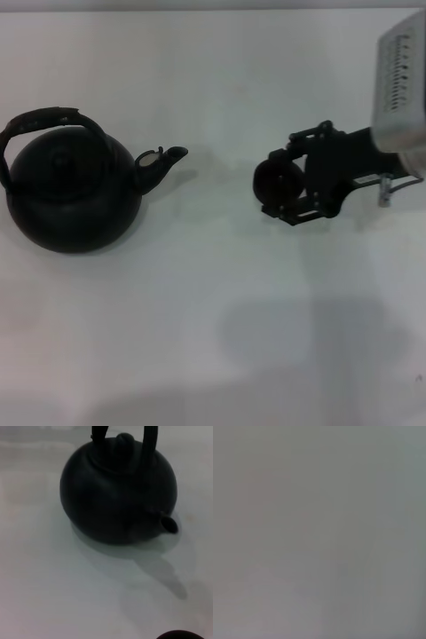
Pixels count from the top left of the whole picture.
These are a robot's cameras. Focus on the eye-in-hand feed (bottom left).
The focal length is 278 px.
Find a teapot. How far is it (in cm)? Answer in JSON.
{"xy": [117, 497], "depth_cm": 25.9}
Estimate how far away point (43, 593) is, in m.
0.269
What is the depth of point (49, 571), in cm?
28.8
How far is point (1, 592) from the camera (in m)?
0.266
